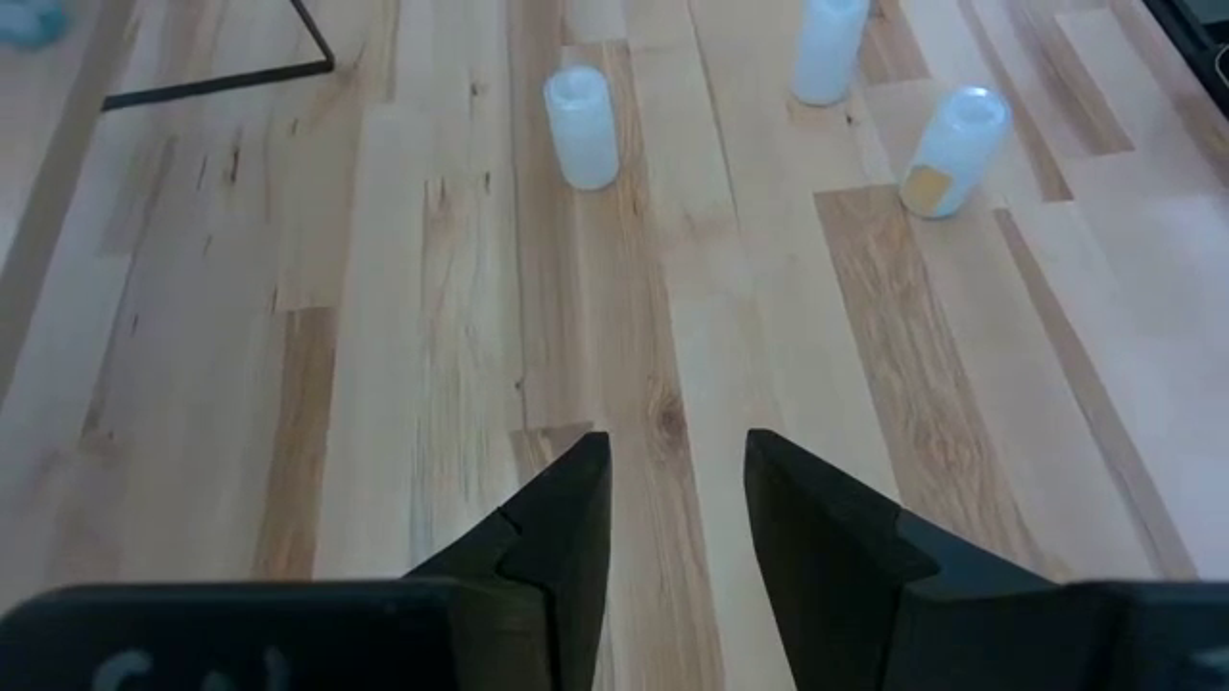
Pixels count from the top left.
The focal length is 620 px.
Would the small white bottle at pixel (x=970, y=123) go between two walls 0.06 m apart?
(A) No
(B) Yes
Answer:
(B) Yes
depth of the small white bottle at pixel (x=970, y=123)
(A) 0.512 m
(B) 0.282 m
(C) 0.928 m
Answer:
(B) 0.282 m
